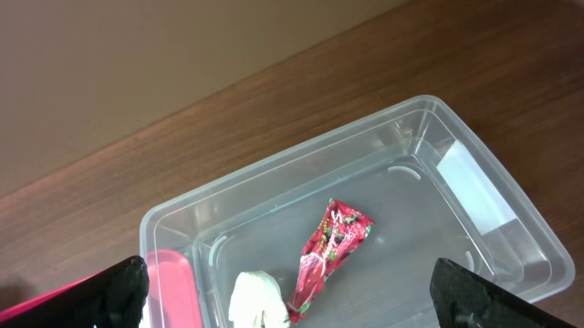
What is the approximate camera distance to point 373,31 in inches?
18.97

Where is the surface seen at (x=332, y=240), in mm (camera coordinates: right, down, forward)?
(47, 84, 321)

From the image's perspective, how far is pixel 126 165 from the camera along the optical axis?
1.496 feet

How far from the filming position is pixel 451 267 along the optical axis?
0.084 metres

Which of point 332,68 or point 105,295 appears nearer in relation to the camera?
point 105,295

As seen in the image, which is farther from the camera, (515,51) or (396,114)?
(515,51)

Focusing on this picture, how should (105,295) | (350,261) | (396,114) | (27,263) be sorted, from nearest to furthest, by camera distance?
(105,295) → (396,114) → (350,261) → (27,263)

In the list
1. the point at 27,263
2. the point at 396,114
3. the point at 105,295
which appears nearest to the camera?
the point at 105,295

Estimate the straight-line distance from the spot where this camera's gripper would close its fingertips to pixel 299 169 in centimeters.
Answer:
22.4

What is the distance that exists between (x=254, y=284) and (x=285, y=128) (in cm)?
21.8

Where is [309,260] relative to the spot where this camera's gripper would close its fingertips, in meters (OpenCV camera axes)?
(0.022, 0.069, 0.221)

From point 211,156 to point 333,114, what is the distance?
18.7cm

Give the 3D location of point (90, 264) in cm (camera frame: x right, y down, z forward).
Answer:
(-26.4, 13.6, 39.0)

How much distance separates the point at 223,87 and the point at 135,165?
0.183 m

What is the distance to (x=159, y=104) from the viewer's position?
1.519ft

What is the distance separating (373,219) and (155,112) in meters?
0.368

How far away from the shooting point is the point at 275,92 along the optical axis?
46.3 cm

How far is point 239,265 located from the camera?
349 mm

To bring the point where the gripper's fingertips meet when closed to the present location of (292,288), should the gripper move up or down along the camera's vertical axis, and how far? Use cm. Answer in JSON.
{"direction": "down", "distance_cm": 10.4}

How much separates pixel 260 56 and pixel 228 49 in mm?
53

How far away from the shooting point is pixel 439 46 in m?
0.442

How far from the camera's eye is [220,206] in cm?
32.2

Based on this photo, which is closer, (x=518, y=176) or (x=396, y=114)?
(x=396, y=114)

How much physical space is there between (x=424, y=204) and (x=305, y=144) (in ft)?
0.527

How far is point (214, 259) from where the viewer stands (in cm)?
35.7

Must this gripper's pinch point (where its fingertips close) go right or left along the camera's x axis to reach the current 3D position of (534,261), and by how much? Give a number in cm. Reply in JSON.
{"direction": "right", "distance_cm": 19.4}

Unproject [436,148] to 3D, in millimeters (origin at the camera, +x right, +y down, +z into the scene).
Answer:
(155, -15, 310)
